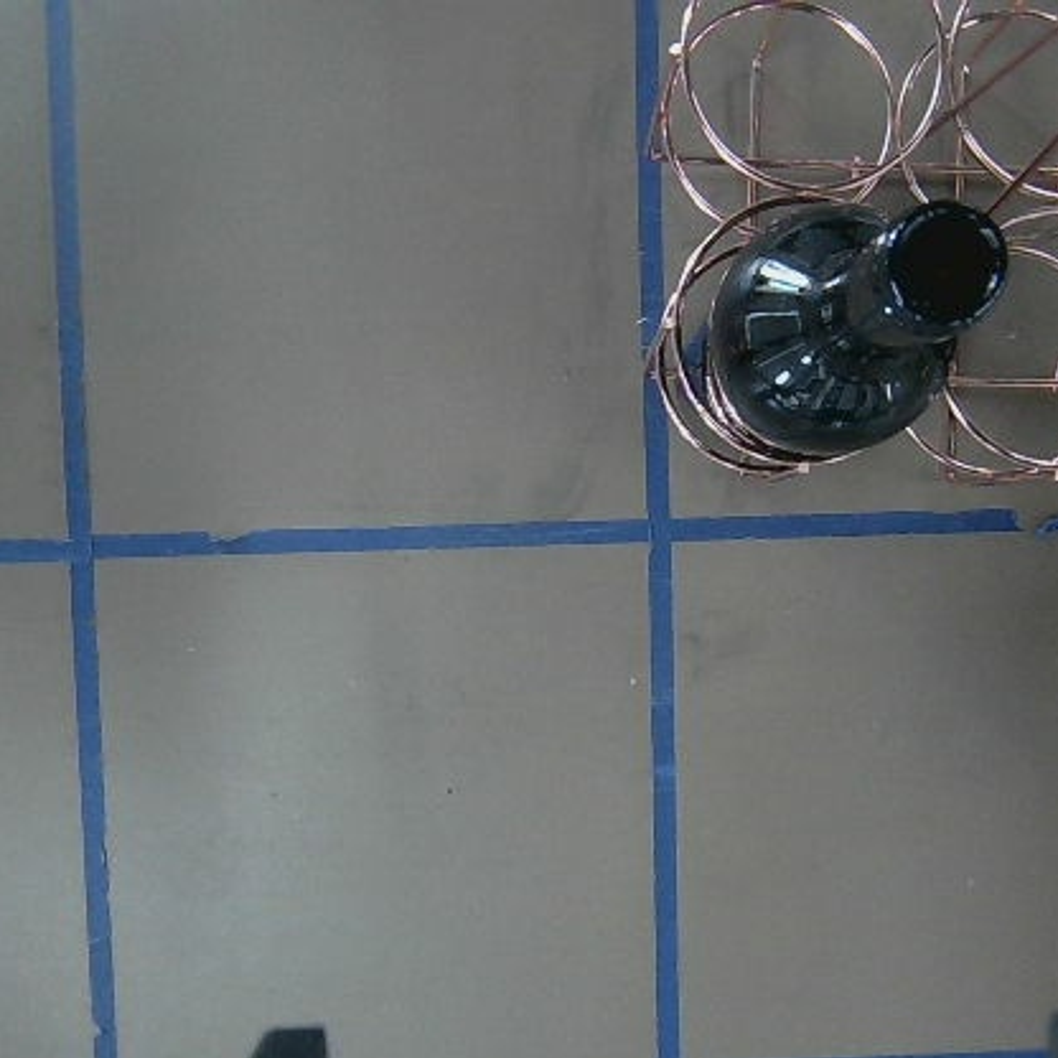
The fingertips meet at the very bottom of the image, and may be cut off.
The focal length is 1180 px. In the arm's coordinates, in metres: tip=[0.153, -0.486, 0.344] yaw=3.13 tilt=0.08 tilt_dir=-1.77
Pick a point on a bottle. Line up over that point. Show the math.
Bottle: at (845, 306)
Where the gripper would land: (612, 736)
Gap right in the image ≈ 0.053 m
Gap up in the image ≈ 0.132 m
Image right, in the arm's axes = (cos(yaw), sin(yaw)) = (cos(3.13), sin(3.13)) = (-1.000, 0.012)
Image up, in the arm's axes = (-sin(yaw), cos(yaw)) = (-0.012, -1.000)
Move = gap right · image right + gap up · image up = 0.053 · (-1.000, 0.012) + 0.132 · (-0.012, -1.000) = (-0.055, -0.131) m
Goal = tip + move = (0.153, -0.486) + (-0.055, -0.131) = (0.098, -0.617) m
Distance to move = √((-0.055)² + (-0.131)²) = 0.142 m
Lined up before the move (within 0.02 m)? 0.142 ≥ 0.02, so no
